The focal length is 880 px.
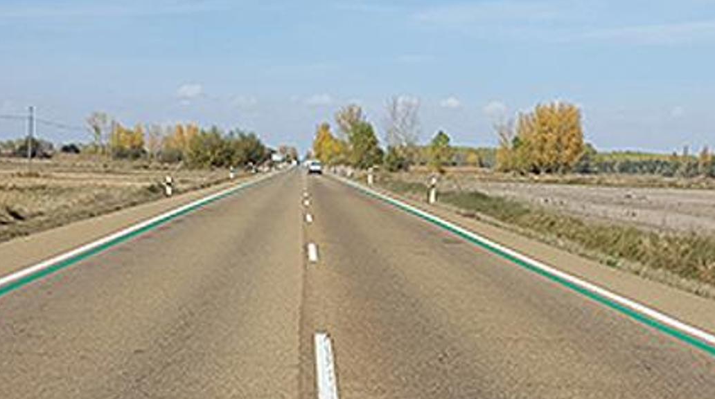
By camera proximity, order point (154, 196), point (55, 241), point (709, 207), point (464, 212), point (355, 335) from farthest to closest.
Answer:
point (709, 207), point (154, 196), point (464, 212), point (55, 241), point (355, 335)

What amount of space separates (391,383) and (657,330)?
3.97 m

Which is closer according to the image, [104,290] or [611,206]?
[104,290]

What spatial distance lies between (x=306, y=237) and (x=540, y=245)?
526cm

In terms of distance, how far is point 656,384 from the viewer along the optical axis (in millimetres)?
7065

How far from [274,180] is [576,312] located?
66.2 metres

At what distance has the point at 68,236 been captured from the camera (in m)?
18.9

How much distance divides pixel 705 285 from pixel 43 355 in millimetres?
10768

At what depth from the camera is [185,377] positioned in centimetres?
680

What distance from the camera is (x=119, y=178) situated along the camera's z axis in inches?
3010

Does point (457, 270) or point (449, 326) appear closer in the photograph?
point (449, 326)

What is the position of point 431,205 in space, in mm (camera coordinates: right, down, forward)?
(3100, 259, 36683)

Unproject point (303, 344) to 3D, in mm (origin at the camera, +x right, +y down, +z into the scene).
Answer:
(-500, 1353, 8186)

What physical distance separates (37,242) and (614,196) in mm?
48245

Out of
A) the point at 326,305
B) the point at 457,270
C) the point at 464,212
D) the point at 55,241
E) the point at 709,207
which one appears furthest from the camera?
the point at 709,207

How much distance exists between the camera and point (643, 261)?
1769cm

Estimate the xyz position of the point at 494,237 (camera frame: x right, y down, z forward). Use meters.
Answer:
(3.31, 0.92, 21.36)

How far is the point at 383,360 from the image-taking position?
24.9 ft

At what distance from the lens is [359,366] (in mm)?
7315

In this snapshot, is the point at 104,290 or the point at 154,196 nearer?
the point at 104,290

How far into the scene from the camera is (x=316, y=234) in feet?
69.4

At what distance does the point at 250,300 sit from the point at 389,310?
1.73m

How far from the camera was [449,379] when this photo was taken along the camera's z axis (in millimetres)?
6921
